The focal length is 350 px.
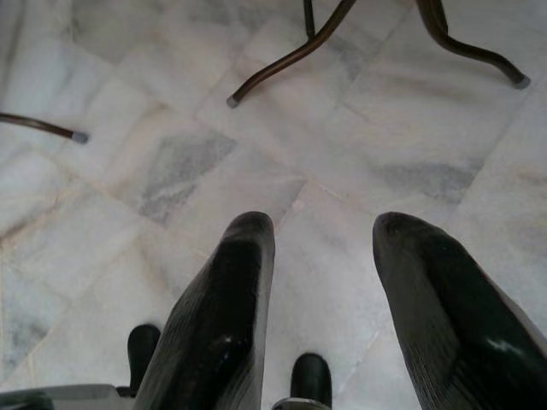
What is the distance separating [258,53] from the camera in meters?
0.876

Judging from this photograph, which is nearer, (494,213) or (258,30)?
(494,213)

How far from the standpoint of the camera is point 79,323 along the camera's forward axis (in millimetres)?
722

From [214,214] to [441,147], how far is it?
51.0cm

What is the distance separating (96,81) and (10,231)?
1.404 ft

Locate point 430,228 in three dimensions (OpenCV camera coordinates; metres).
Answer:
(0.036, 0.006, 0.081)

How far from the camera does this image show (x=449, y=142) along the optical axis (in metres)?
0.745

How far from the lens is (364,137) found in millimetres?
767

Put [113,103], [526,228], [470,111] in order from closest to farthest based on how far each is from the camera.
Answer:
[526,228]
[470,111]
[113,103]

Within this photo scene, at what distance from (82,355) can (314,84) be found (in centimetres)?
77.5

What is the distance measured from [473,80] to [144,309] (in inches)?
34.83

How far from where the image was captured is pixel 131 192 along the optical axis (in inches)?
31.51

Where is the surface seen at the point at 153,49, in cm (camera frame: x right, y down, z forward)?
(-32.3, -41.1, 91.9)

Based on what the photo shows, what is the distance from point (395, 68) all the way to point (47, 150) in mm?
883

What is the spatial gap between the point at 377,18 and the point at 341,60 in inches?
6.16

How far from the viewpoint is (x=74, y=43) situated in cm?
95.8

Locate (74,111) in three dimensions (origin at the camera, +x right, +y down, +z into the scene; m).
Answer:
(-0.519, -0.238, 0.894)

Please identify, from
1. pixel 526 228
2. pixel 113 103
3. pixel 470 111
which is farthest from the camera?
pixel 113 103

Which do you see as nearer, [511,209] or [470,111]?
[511,209]

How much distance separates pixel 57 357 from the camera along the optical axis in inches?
27.82

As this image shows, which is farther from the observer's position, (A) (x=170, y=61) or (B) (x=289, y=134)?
(A) (x=170, y=61)

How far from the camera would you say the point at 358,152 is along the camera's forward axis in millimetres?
757

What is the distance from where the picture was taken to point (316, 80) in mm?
832
